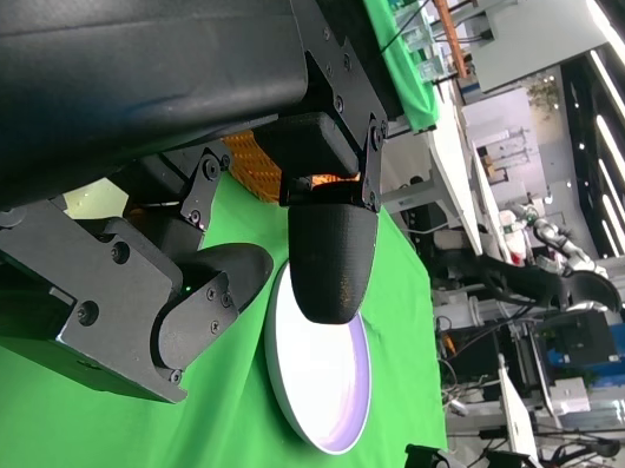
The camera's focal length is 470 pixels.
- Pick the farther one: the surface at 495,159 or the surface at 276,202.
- the surface at 495,159
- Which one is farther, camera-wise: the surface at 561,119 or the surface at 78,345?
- the surface at 561,119
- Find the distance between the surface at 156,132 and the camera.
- 0.065 meters
